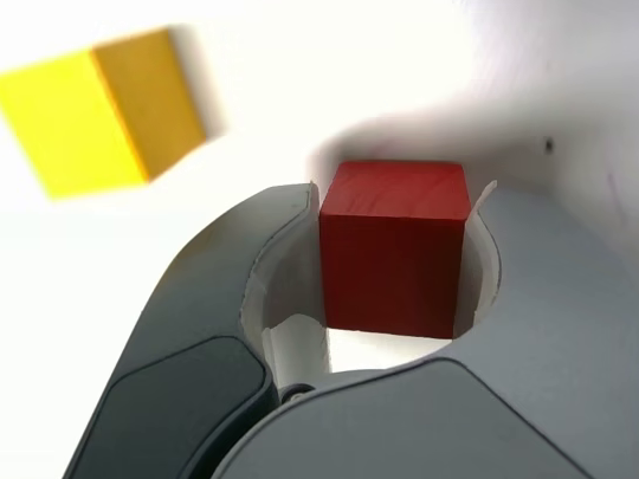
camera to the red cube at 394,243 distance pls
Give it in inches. 4.6 in
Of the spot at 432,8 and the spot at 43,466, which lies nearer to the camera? the spot at 432,8
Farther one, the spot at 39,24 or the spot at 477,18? the spot at 39,24
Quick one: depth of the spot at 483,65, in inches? 5.3 in
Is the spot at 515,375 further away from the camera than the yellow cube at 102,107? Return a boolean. false
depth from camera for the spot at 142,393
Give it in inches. 2.7 in
